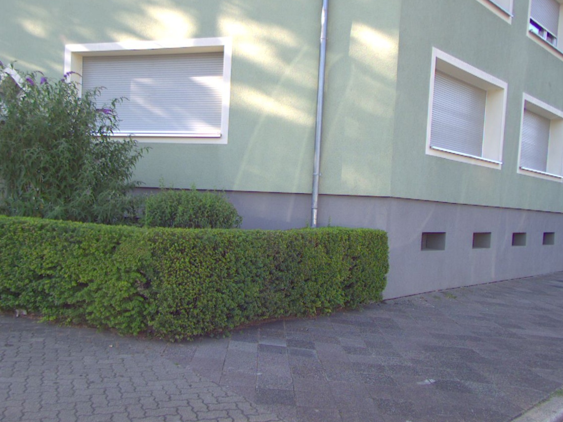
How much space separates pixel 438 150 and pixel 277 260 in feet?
14.7

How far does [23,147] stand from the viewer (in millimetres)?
5708

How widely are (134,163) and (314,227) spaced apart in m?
3.71

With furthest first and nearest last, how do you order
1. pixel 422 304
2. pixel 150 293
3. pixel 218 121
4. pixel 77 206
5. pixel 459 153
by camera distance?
1. pixel 459 153
2. pixel 218 121
3. pixel 422 304
4. pixel 77 206
5. pixel 150 293

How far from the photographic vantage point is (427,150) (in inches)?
338

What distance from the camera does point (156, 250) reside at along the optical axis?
4.73m

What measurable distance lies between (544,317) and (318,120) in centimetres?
441

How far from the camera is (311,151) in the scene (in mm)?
8061

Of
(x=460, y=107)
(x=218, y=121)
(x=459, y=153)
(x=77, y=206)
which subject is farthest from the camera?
(x=460, y=107)

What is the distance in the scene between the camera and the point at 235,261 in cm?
519

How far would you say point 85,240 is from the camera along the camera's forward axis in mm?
4731

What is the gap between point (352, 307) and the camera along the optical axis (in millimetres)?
7231

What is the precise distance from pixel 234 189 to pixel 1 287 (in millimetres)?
4145

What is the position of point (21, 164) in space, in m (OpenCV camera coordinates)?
(-3.24, -0.56, 5.81)

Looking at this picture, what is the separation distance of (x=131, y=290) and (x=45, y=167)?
233 cm

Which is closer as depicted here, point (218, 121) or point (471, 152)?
point (218, 121)

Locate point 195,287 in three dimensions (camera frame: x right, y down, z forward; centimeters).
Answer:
(-84, 72, 472)

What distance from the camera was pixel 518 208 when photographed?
1170cm

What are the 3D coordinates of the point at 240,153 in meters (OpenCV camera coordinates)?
(-0.69, -0.91, 8.21)

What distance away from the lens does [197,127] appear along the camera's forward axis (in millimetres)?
8708

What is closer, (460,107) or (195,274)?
(195,274)

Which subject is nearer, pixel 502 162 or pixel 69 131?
pixel 69 131

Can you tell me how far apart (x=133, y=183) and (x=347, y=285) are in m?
4.09
